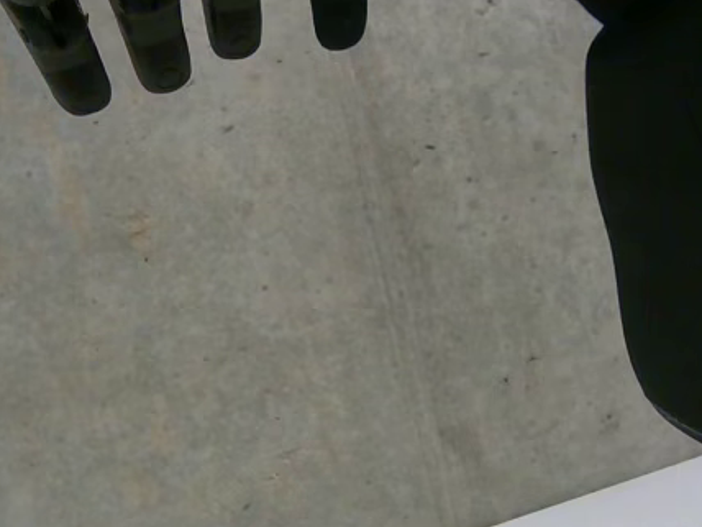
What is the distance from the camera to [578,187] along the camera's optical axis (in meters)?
0.743

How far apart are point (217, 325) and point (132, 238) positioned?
123 mm

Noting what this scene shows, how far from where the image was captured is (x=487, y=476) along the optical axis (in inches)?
27.80

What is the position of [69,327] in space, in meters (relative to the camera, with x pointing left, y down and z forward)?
(0.281, 0.064, 0.643)

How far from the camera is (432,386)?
70.1 centimetres

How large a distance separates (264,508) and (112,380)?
20.5 cm

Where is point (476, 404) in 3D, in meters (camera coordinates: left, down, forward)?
(-0.139, 0.157, 0.709)

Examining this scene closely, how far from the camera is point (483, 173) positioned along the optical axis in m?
0.724

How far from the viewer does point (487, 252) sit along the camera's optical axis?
720 millimetres

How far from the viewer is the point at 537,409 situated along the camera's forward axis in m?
0.720

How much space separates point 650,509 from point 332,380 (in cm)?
35.9

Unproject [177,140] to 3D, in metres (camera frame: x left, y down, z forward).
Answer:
(0.178, -0.126, 0.671)

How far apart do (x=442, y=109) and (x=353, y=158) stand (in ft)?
0.380

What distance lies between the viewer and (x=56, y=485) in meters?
0.634

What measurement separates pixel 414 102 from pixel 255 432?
1.296 ft

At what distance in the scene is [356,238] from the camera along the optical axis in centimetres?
69.6

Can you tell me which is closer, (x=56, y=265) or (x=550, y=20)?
(x=56, y=265)

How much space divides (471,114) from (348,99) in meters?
0.140

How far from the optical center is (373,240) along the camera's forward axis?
2.294 ft
